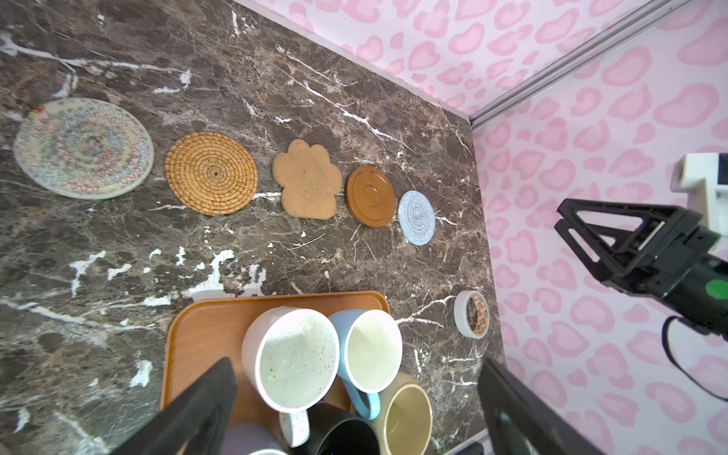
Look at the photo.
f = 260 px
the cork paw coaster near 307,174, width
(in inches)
Approximately 4.5in.
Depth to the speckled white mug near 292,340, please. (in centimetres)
Depth: 34.1cm.
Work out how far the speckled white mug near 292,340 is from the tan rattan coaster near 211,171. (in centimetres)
About 23.3cm, straight-line.
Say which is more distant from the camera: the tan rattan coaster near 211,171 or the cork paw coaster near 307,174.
Probably the cork paw coaster.
